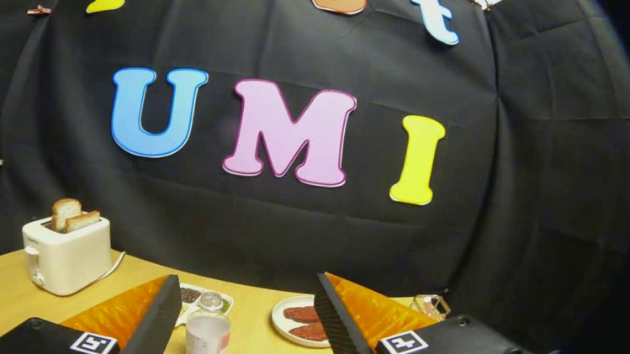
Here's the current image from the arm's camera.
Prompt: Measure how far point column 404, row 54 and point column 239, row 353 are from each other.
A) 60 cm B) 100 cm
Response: B)

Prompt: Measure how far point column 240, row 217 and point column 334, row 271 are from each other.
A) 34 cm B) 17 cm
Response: A)

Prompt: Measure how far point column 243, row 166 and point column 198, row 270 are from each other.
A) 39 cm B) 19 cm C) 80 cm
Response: A)

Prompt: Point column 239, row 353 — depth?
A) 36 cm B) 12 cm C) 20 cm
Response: A)

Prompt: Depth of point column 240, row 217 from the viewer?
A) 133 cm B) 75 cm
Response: B)

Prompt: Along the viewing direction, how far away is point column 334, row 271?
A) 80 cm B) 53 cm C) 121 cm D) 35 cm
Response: A)

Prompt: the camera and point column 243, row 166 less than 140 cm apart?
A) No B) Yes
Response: B)

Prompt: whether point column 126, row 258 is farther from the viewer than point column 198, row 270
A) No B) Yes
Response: A)

